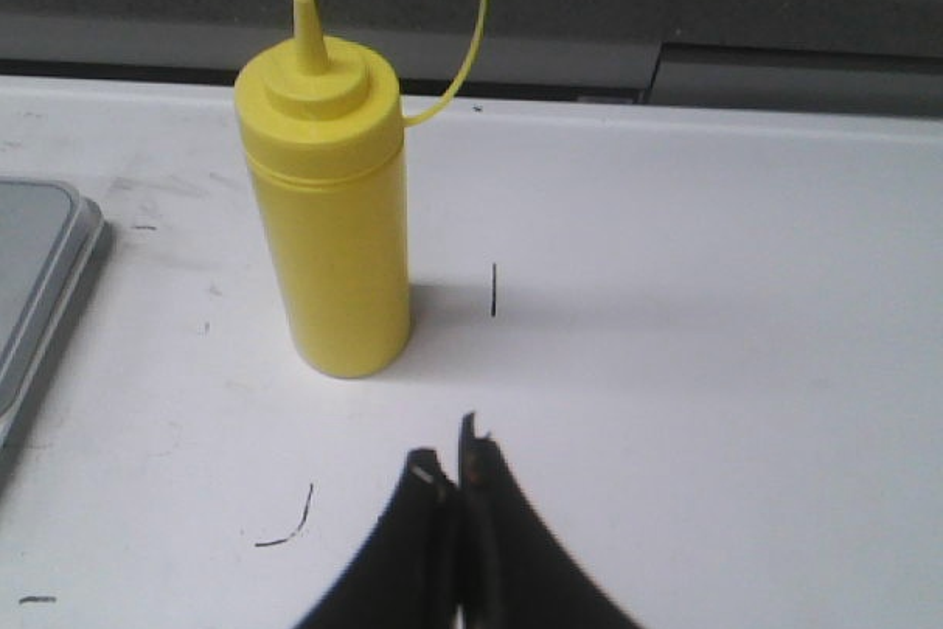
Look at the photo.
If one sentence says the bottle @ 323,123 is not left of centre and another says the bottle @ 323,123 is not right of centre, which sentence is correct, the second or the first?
the second

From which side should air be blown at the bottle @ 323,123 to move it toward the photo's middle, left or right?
left

